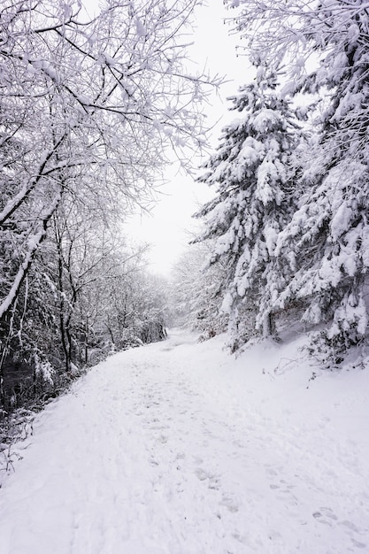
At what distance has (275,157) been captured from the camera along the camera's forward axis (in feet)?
30.5

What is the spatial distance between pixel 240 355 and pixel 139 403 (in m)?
4.44

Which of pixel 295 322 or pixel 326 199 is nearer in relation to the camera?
pixel 326 199

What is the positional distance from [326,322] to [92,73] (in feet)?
24.6

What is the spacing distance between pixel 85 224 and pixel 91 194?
6315 millimetres

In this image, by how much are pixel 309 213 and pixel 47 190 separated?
585cm

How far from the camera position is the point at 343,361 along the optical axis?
6.50 m

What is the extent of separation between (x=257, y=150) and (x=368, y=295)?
5769 mm

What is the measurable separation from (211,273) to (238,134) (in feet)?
22.7

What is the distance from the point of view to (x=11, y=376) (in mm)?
11125

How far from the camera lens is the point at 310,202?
7496 millimetres

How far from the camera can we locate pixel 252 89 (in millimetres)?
10047

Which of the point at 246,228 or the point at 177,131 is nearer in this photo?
the point at 177,131

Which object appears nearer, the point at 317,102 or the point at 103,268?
the point at 317,102

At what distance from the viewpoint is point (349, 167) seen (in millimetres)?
5262

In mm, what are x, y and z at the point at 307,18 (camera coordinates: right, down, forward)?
(1647, -3466, 3758)

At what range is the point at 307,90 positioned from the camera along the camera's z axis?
22.0ft

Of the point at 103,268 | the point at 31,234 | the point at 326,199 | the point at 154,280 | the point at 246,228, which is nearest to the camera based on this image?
the point at 31,234

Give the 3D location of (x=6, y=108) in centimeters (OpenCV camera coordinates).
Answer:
(-224, -213, 354)

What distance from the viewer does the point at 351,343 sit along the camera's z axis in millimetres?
6613

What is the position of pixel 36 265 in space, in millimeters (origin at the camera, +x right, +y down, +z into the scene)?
(-3643, -273, 6918)

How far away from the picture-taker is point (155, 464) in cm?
450

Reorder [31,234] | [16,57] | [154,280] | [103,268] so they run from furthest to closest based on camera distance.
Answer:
[154,280], [103,268], [31,234], [16,57]
